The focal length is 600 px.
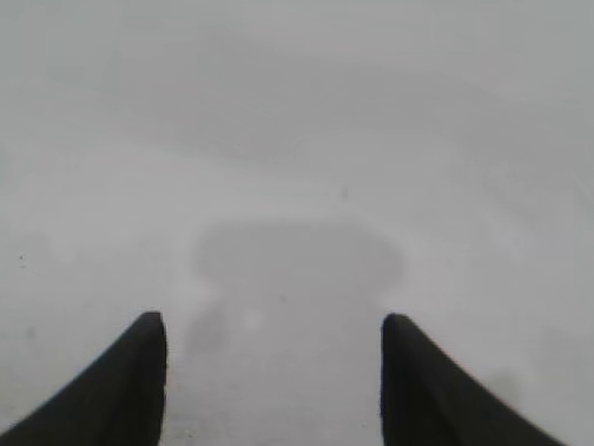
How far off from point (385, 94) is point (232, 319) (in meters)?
0.100

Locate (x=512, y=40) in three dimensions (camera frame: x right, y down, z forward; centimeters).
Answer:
(8.1, -6.8, 22.9)

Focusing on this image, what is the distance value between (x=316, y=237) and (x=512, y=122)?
0.083 metres

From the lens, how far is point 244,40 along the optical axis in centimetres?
23.1

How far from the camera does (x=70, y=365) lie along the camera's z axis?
0.217 m

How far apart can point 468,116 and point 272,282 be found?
0.310 ft

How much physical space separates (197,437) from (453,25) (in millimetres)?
177

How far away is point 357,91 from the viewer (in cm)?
22.7

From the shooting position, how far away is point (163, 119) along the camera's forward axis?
0.228 m

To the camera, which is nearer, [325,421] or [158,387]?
[158,387]

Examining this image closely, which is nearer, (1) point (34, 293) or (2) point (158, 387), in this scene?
(2) point (158, 387)

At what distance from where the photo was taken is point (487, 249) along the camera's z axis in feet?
0.716

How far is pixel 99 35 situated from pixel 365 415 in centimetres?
17.3

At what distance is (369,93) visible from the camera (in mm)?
227

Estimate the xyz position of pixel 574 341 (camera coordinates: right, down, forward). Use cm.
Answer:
(9.5, 4.0, 21.4)

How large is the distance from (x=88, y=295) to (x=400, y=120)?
13.2 cm

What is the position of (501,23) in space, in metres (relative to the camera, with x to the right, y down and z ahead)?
(0.077, -0.076, 0.230)

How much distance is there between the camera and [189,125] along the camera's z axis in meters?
0.228

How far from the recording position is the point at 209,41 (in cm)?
23.1

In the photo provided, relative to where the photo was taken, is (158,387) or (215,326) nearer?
(158,387)

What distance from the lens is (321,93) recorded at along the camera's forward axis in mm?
227
